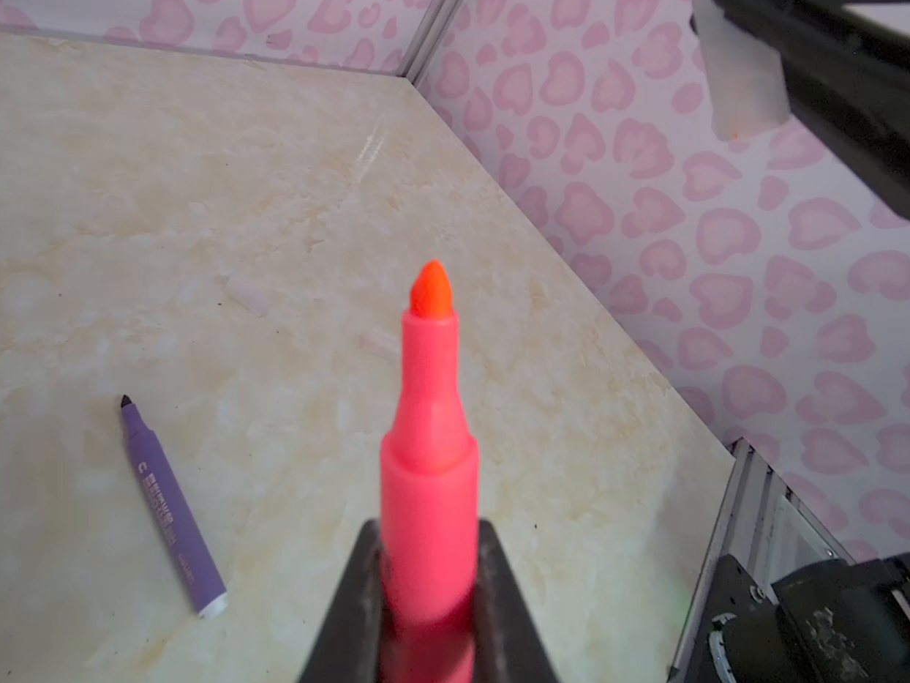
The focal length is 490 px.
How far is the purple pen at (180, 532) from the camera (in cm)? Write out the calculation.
Actual size: about 12.2 cm
Edges: (122, 400), (217, 614)
Size in pixels = sqrt((217 - 122)^2 + (614 - 400)^2) = 234 px
Depth = focal length * actual size / size in pixels = 490 * 12.2 / 234 = 25.5 cm
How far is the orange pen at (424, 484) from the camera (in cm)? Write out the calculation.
Actual size: about 1.4 cm
Edges: (381, 484), (478, 484)
Size in pixels = 478 - 381 = 97 px
Depth = focal length * actual size / size in pixels = 490 * 1.4 / 97 = 7.1 cm
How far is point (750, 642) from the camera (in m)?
0.370
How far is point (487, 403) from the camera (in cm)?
45.1
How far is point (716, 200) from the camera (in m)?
0.633
